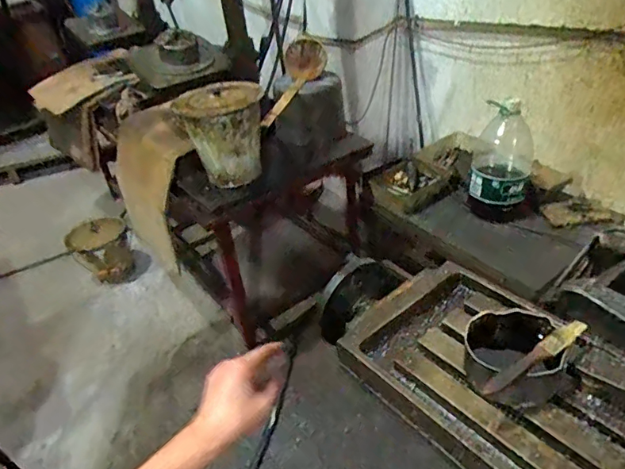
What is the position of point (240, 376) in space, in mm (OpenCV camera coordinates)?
(-75, 149, 509)

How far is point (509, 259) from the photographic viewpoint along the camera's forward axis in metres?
1.54

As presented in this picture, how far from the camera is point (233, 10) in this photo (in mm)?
1727

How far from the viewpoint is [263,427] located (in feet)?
4.88

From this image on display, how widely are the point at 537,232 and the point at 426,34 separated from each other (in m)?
0.96

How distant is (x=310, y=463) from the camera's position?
1459mm

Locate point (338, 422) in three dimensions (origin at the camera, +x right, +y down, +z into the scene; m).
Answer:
(0.082, 0.596, 1.533)

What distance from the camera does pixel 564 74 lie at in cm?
162.7

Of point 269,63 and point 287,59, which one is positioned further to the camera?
point 269,63

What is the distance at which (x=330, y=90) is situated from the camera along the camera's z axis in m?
1.63

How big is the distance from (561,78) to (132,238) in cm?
183.6

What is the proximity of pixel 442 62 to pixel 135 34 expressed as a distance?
1297 millimetres

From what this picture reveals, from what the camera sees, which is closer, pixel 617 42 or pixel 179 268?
pixel 617 42

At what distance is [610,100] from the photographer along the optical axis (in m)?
1.55

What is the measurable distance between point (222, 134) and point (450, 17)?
1.12 m

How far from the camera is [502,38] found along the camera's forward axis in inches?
70.21

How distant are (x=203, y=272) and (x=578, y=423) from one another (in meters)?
1.74

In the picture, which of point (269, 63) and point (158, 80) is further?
point (269, 63)

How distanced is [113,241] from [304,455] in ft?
4.21

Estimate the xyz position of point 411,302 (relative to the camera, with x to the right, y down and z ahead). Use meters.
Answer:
(0.145, 0.100, 0.711)

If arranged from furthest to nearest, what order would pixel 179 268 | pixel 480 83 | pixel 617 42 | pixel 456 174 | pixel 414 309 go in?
pixel 179 268, pixel 480 83, pixel 456 174, pixel 617 42, pixel 414 309

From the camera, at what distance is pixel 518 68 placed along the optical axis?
1.76 meters

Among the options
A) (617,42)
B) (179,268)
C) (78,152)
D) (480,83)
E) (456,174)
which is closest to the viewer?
(617,42)
